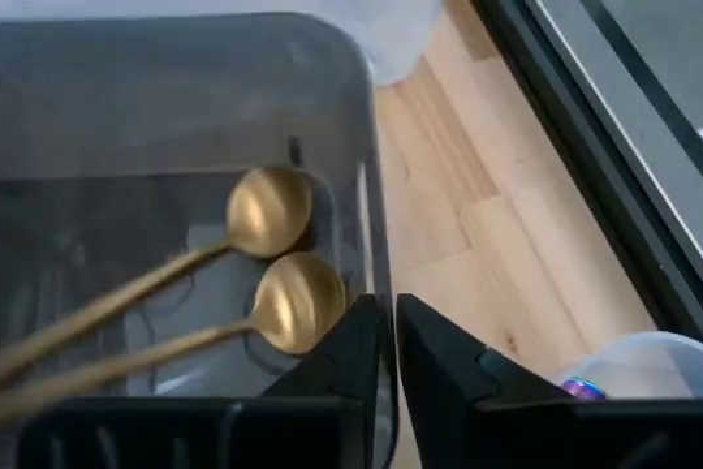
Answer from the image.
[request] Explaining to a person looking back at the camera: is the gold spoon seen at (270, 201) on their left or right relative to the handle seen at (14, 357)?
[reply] left
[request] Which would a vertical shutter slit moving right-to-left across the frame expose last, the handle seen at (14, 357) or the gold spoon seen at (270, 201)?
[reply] the handle
